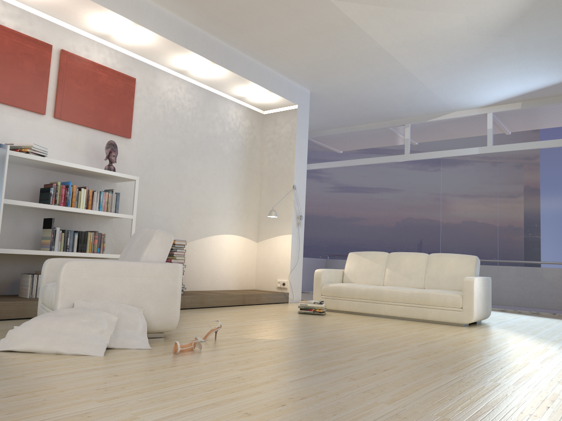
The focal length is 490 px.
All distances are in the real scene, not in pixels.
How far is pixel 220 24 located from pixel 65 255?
11.0 ft

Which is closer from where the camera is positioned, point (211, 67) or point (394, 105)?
point (211, 67)

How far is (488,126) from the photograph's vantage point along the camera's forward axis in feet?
28.5

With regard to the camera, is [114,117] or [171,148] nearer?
[114,117]

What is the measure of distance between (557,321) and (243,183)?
16.5 ft

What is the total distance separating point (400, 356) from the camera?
137 inches

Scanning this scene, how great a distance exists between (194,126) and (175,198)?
1.12 m

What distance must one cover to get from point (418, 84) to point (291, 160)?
2.37 metres

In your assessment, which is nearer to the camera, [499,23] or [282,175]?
[499,23]

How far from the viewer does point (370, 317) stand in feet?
19.9

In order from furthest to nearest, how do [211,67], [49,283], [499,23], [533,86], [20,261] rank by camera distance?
[533,86]
[211,67]
[499,23]
[20,261]
[49,283]

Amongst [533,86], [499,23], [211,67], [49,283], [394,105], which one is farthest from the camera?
[394,105]

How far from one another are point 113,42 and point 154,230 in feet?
10.7

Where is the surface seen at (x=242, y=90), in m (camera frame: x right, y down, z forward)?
(-0.59, -1.85, 7.48)

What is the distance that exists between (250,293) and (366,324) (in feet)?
7.34

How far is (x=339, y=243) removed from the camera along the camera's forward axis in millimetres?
14254

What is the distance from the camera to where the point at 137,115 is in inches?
249

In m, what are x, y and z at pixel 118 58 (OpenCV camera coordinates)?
(-2.04, -1.92, 6.12)

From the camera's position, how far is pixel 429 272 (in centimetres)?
643

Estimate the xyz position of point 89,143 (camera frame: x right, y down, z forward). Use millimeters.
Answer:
(-2269, -797, 5773)

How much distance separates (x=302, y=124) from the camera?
8.13 meters

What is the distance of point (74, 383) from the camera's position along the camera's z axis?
2.33 m

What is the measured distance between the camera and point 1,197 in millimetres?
4322
